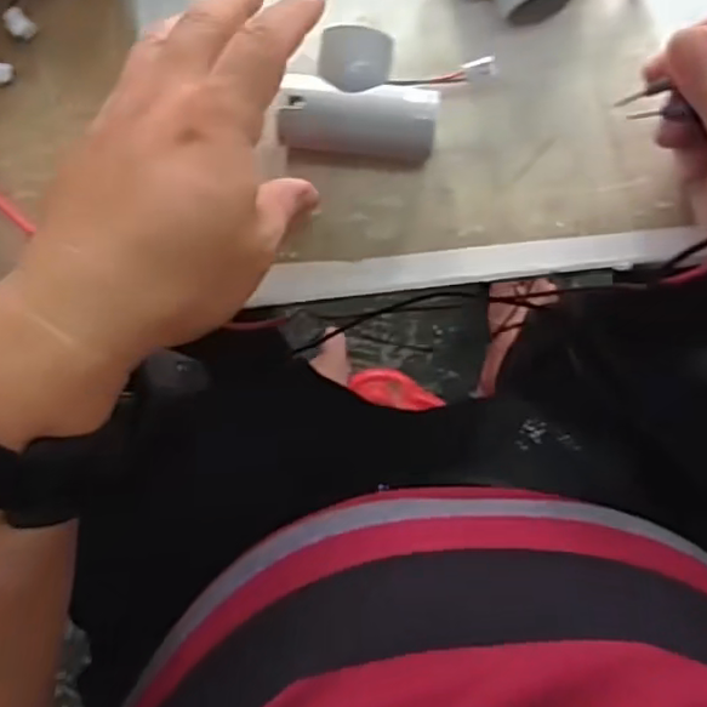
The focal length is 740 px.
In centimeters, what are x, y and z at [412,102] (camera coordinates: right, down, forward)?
(2.7, -11.4, 32.2)

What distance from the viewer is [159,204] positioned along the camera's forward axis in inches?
9.81

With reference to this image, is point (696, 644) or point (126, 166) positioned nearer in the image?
point (126, 166)

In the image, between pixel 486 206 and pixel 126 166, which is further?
pixel 486 206

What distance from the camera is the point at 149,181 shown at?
9.86 inches

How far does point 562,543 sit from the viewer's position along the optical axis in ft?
1.09

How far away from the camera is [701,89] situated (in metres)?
0.28

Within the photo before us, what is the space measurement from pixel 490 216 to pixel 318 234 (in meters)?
0.08

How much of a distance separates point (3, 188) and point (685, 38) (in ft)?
1.02

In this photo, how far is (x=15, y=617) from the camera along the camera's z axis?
0.937 ft

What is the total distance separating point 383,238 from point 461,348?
74.0 cm

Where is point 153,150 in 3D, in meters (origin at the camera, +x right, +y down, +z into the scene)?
(-0.070, -0.072, 0.253)

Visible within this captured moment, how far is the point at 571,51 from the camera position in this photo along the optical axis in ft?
1.15

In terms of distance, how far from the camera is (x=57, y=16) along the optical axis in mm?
360

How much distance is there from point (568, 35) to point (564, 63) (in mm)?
14

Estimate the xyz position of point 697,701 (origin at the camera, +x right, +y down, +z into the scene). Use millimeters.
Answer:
(115, 113, 271)

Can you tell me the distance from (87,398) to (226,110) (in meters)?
0.11

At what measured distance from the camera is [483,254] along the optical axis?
0.35 m

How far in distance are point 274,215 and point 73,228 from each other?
0.260 ft

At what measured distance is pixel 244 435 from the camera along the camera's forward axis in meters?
0.53
